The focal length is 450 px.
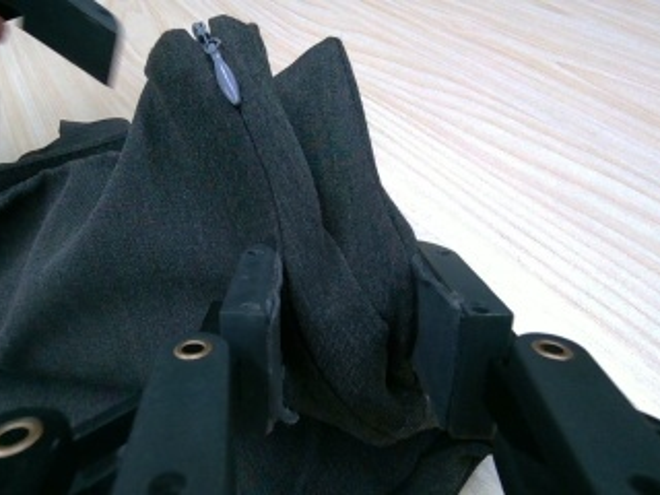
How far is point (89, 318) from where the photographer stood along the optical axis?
126 mm

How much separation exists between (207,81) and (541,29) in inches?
11.50

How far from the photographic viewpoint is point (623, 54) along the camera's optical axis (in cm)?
28.3

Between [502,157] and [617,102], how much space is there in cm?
8.2

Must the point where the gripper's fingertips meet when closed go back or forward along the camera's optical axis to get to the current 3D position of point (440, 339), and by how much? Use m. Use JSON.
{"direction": "back", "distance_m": 0.032}

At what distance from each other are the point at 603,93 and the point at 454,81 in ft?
0.266

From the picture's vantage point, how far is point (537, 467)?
58mm

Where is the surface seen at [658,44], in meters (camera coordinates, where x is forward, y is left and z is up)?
(0.288, -0.203, 0.126)

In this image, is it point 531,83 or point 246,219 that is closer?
point 246,219

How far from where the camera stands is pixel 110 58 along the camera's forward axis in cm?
16.2

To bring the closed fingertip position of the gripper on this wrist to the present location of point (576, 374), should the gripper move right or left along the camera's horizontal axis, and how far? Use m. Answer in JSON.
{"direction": "right", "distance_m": 0.032}

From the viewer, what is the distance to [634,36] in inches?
11.64

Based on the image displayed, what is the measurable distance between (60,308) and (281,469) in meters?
0.078

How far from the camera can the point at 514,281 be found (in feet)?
0.610

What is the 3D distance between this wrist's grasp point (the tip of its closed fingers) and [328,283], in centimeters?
2.1

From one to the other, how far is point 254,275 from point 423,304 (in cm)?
3.3

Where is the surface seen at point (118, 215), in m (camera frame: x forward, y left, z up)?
(0.111, 0.054, 0.008)

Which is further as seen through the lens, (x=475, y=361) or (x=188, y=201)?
(x=188, y=201)

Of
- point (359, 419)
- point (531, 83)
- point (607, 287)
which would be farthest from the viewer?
point (531, 83)

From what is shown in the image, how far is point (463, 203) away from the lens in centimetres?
21.5

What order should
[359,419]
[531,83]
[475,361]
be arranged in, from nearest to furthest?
1. [475,361]
2. [359,419]
3. [531,83]

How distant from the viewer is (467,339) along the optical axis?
7.4cm

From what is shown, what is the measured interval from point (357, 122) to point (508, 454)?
75 millimetres

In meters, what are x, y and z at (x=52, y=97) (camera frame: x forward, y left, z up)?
(0.305, 0.197, 0.106)

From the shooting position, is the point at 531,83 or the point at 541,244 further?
the point at 531,83

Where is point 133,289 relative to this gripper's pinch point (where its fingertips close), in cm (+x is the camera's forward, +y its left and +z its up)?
(0.0, 5.3, -0.4)

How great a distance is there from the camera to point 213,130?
0.331ft
